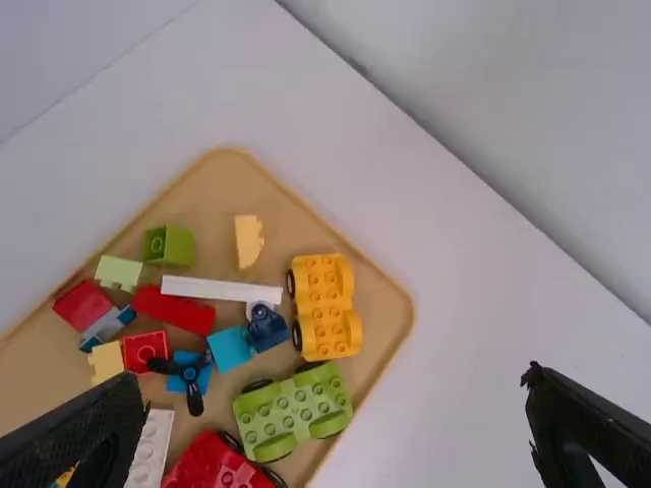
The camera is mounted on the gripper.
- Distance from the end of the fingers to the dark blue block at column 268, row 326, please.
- 25.1 cm
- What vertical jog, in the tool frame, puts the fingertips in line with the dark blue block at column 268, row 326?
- down: 13.6 cm
